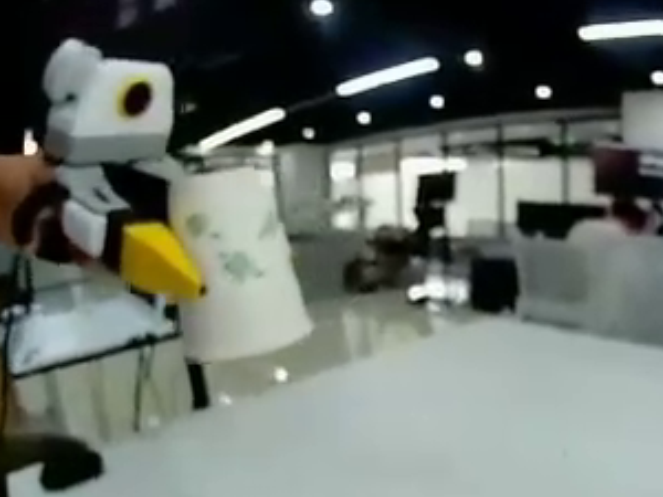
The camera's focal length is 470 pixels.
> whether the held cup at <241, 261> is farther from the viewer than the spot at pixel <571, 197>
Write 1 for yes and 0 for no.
0
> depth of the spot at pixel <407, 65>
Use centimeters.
It's about 441.0 centimeters away.
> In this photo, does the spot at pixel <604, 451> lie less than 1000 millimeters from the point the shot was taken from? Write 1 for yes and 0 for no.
1
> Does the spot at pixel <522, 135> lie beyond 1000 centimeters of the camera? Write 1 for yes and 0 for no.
0
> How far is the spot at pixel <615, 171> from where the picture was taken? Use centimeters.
I'd say 258.0 centimeters.
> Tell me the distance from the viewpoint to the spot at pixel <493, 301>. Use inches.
That's 175.0 inches.
